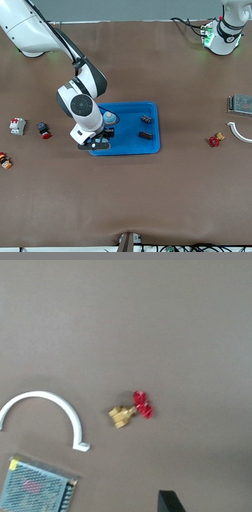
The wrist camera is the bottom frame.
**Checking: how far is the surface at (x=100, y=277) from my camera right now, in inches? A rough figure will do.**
23 in

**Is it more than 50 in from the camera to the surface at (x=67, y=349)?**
No

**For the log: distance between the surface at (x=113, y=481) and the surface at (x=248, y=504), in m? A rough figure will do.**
0.25 m

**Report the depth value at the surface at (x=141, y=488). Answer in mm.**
617 mm

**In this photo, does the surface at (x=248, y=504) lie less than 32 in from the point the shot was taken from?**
Yes

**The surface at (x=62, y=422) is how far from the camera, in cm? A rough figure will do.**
61 cm

